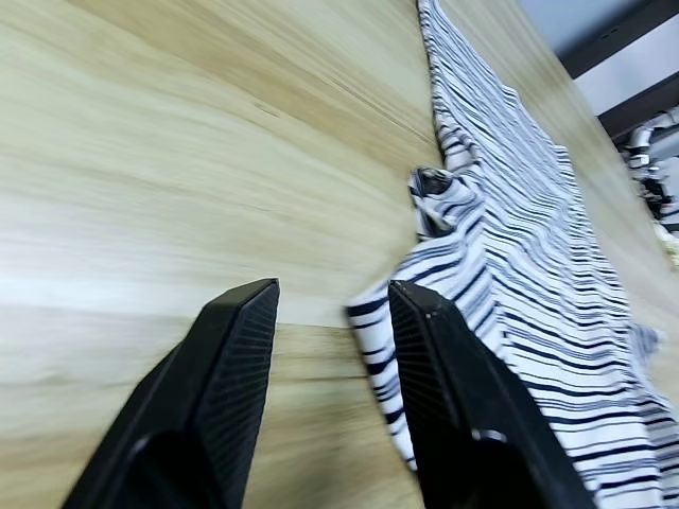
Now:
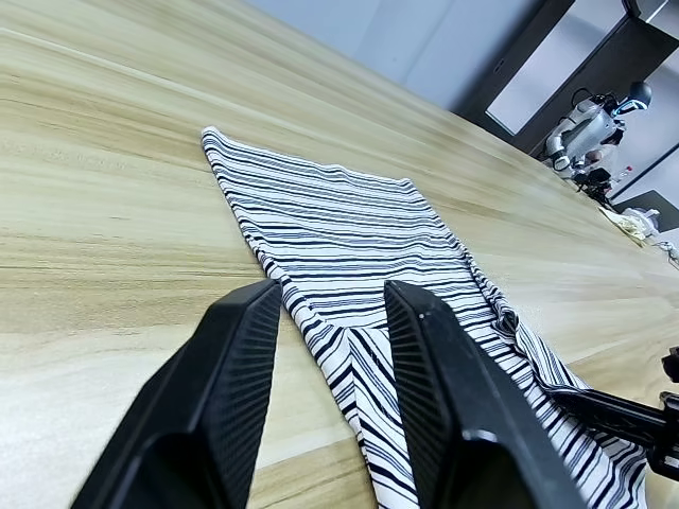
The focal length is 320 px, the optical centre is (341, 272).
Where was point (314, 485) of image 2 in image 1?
hidden
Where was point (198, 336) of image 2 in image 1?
on the gripper
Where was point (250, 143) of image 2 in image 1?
out of view
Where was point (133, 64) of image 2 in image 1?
out of view
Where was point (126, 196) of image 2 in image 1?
out of view
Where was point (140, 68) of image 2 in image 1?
out of view
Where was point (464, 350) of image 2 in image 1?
on the gripper
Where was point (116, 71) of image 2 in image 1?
out of view
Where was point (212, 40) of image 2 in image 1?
out of view
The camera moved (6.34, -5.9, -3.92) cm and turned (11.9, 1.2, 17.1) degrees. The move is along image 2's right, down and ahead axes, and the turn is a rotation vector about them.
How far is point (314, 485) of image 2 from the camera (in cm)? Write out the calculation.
Match in image 1: hidden, so can't triangulate
Depth: about 15.9 cm
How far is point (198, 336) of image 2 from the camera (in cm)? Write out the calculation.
Match in image 1: it moves with the camera, so can't triangulate
Depth: about 6.7 cm
